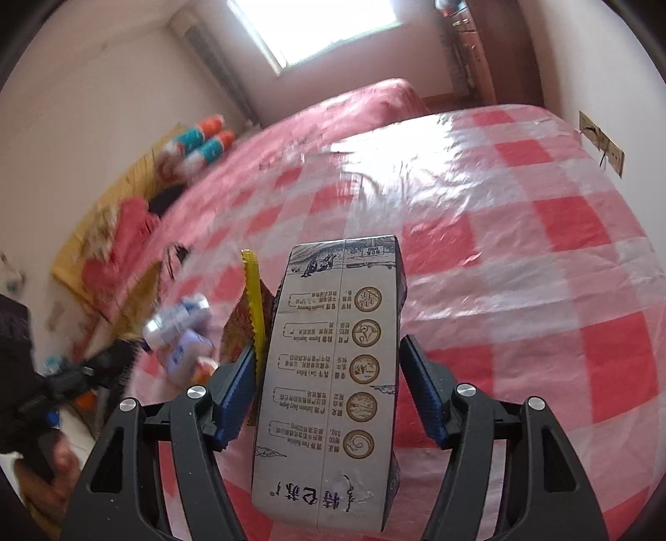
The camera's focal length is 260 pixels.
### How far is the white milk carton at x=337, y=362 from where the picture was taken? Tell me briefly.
I'd say 95 mm.

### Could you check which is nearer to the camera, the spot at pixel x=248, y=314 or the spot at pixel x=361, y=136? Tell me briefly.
The nearer one is the spot at pixel x=248, y=314.

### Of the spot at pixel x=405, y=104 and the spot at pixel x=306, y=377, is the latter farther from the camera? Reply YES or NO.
NO

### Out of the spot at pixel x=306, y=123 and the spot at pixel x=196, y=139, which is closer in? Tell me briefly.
The spot at pixel x=306, y=123 sits closer.

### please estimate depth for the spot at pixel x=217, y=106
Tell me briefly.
Depth: 2340 mm.

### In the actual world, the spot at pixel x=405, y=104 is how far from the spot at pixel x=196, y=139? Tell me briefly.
Approximately 1660 mm.

